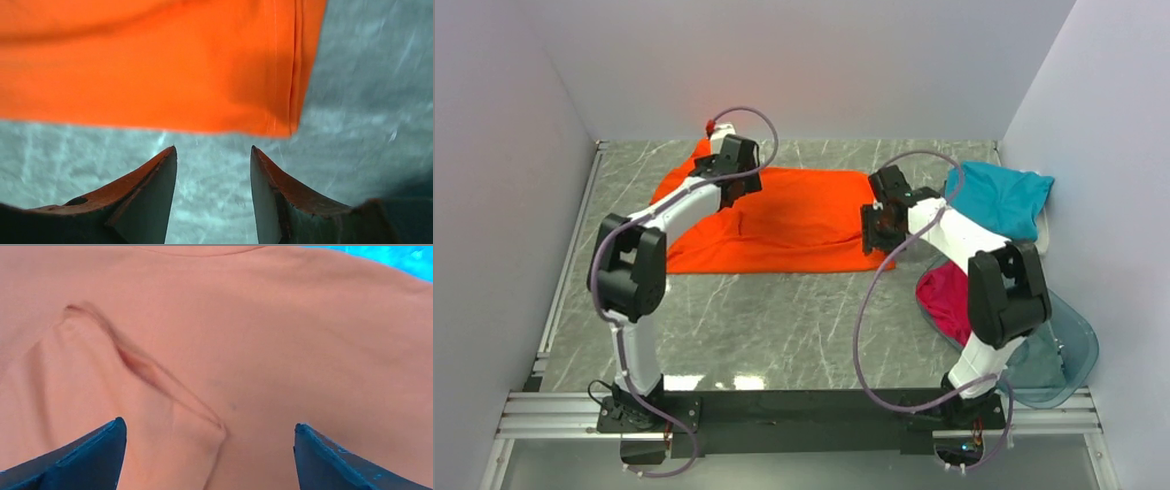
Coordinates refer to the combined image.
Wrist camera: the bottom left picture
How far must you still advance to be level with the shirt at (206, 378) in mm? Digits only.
80
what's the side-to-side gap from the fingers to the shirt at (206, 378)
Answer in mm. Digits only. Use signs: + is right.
-7
